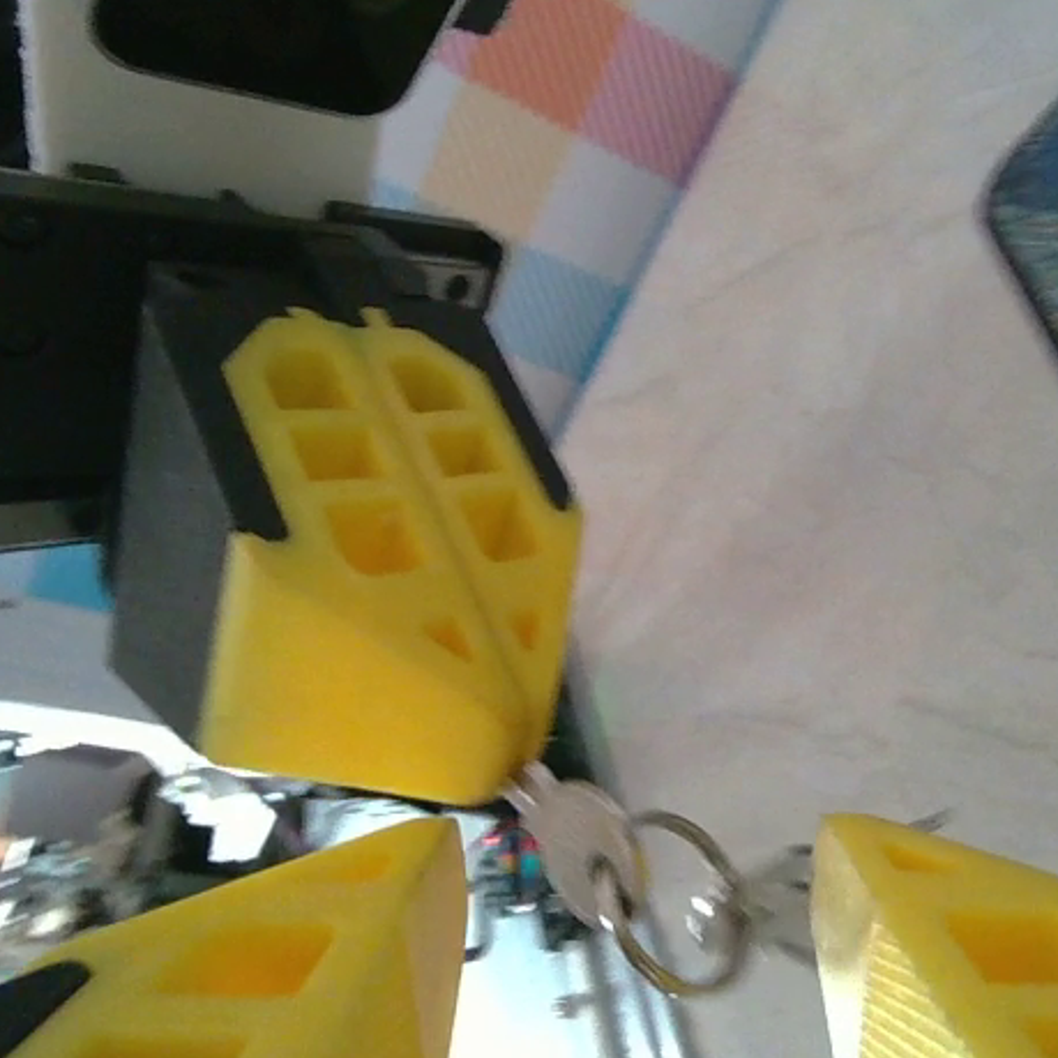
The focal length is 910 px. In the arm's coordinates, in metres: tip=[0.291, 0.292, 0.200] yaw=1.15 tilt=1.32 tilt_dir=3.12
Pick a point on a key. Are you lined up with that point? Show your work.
Key: pixel (577, 824)
Spot straight below the gripper: right of the picture
Gap right in the picture ~ -0.011 m
Gap up in the picture ~ 0.007 m
Picture right, in the arm's axes = (cos(yaw), sin(yaw)) = (cos(1.15), sin(1.15)) = (0.408, 0.913)
Picture up, in the arm's axes = (-sin(yaw), cos(yaw)) = (-0.913, 0.408)
Move = gap right * picture right + gap up * picture up = -0.011 * (0.408, 0.913) + 0.007 * (-0.913, 0.408) = (-0.011, -0.007) m
Goal = tip + move = (0.291, 0.292) + (-0.011, -0.007) = (0.280, 0.285) m
Distance to move = sqrt((-0.011)**2 + (-0.007)**2) = 0.013 m
Lined up (within 0.02 m)? 0.013 < 0.02, so yes
